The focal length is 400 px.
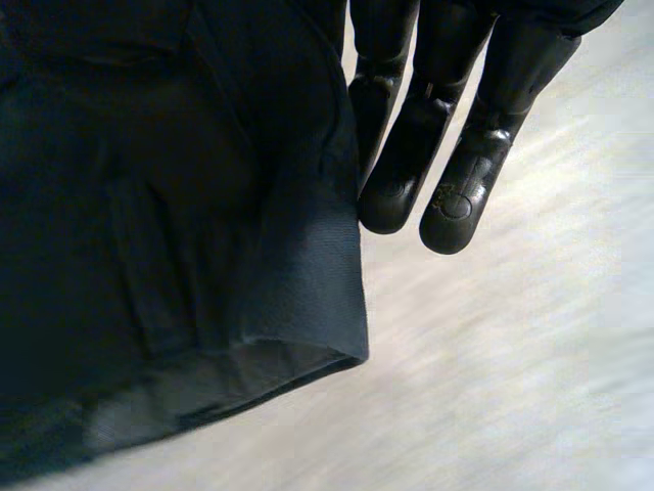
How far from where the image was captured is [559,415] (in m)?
0.557

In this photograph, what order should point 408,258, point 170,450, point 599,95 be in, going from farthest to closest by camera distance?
point 599,95 > point 408,258 > point 170,450

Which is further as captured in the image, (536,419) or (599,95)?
(599,95)

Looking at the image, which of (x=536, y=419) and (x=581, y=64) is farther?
(x=581, y=64)

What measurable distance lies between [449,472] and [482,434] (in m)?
0.068

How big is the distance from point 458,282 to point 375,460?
0.270 m

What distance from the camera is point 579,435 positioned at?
21.73 inches

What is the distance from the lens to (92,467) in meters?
0.464

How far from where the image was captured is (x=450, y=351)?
1.846 ft

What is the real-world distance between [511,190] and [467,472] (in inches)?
16.70

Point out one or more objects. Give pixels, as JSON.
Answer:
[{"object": "shorts", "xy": [153, 205]}]

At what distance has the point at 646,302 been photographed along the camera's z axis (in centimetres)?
62.7

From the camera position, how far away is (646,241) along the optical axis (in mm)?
660

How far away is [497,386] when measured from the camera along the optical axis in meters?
0.557

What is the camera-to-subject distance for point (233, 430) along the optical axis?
49.6 centimetres

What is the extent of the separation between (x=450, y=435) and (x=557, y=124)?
1.833 feet

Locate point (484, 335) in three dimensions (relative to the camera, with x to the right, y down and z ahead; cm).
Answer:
(23.2, 13.3, 57.7)

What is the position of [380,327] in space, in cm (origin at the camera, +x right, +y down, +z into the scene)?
(7.9, 11.9, 56.0)
